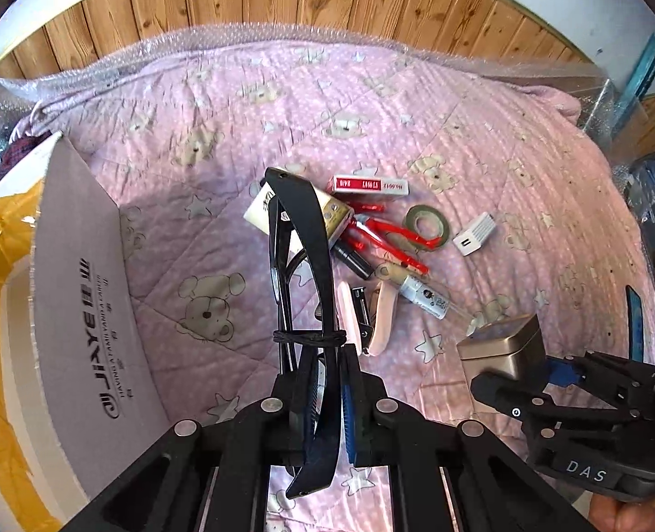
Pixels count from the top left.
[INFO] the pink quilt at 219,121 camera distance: 11.6in
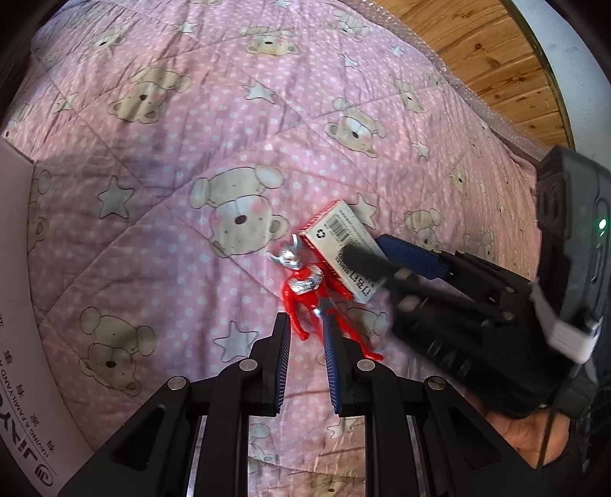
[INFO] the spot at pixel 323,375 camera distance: 6.4in
